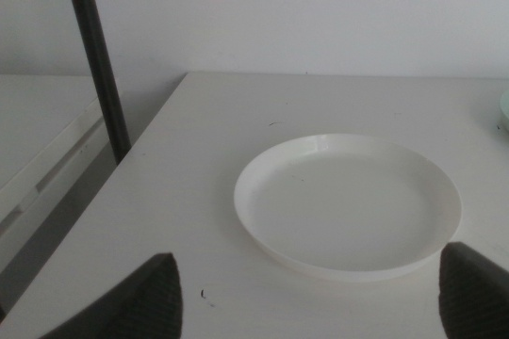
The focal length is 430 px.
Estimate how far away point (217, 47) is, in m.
0.623
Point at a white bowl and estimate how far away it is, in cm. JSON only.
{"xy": [347, 205], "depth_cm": 38.3}
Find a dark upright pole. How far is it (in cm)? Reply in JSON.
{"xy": [102, 80], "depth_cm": 42.7}
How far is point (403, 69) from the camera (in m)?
0.617
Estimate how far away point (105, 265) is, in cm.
32.5
